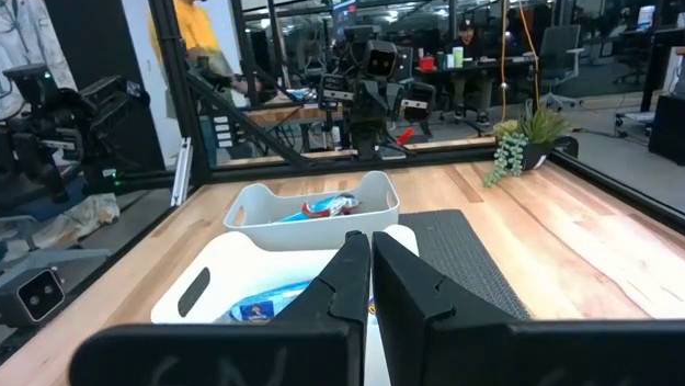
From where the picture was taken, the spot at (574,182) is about 59 cm away.
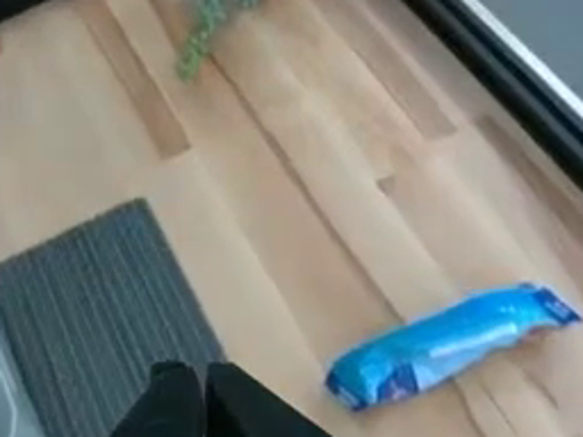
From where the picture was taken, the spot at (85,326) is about 43 cm away.
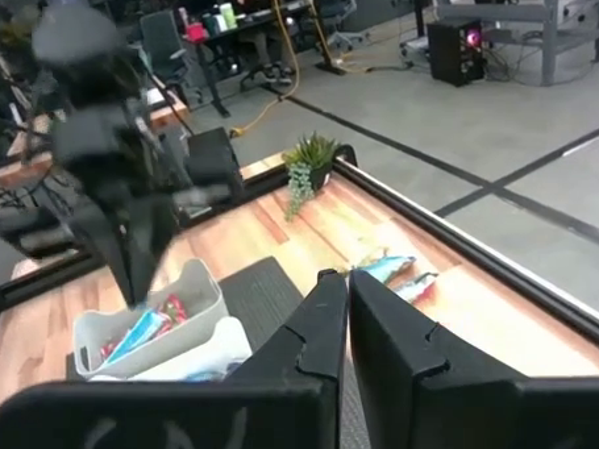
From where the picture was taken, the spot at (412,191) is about 239 cm away.
